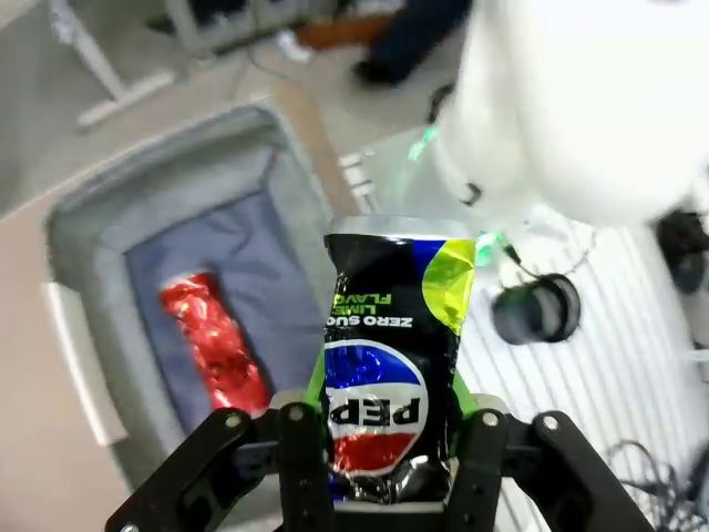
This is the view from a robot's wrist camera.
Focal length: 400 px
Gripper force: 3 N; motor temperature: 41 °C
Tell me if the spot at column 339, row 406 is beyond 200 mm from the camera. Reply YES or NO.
NO.

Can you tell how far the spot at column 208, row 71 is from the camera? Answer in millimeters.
Around 1301 mm.

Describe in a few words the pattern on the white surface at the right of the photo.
Parallel ridges or stripes

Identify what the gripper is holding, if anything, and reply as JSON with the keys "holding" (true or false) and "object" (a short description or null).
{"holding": true, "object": "crumpled black Pepsi can"}

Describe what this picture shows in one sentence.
A robot gripper holds a crumpled black Pepsi can, with a grey fabric-lined basket containing a crushed red can beside it and a white ribbed surface with cables and a dark round object on the other side.

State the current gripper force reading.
The gripper force reads 3 N.

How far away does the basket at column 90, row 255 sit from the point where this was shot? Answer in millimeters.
Around 340 mm.

